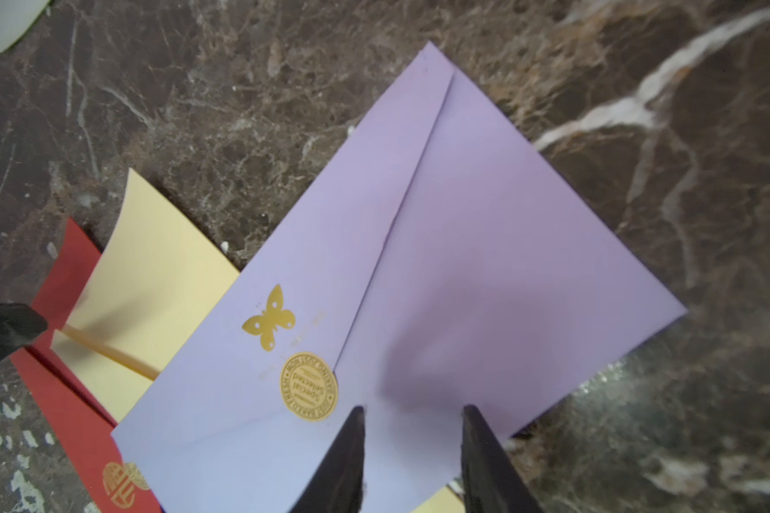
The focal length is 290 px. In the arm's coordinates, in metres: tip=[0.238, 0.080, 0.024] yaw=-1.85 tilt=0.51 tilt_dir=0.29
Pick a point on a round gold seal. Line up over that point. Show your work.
Round gold seal: at (310, 385)
Spot straight below the gripper: (424, 403)
Error right in the picture ~ -0.047 m
Error up in the picture ~ 0.001 m
Picture right, in the arm's axes = (cos(yaw), sin(yaw)) = (cos(-1.85), sin(-1.85)) = (-0.276, -0.961)
Picture up, in the arm's axes = (-sin(yaw), cos(yaw)) = (0.961, -0.276)
Move = error right * picture right + error up * picture up = -0.047 * (-0.276, -0.961) + 0.001 * (0.961, -0.276) = (0.014, 0.045) m
New position = tip + move = (0.238, 0.080) + (0.014, 0.045) = (0.252, 0.125) m
Length of the move = sqrt(0.014**2 + 0.045**2) = 0.047 m
Lined up already (within 0.02 m)? 0.047 >= 0.02, so no
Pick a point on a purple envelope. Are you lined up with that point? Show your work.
Purple envelope: at (448, 249)
Spot straight below the gripper: (424, 403)
Error right in the picture ~ 0.010 m
Error up in the picture ~ 0.054 m
Picture right, in the arm's axes = (cos(yaw), sin(yaw)) = (cos(-1.85), sin(-1.85)) = (-0.276, -0.961)
Picture up, in the arm's axes = (-sin(yaw), cos(yaw)) = (0.961, -0.276)
Move = error right * picture right + error up * picture up = 0.010 * (-0.276, -0.961) + 0.054 * (0.961, -0.276) = (0.049, -0.025) m
New position = tip + move = (0.238, 0.080) + (0.049, -0.025) = (0.287, 0.055) m
Length of the move = sqrt(0.049**2 + (-0.025)**2) = 0.055 m
Lined up (within 0.02 m)? 0.055 >= 0.02, so no
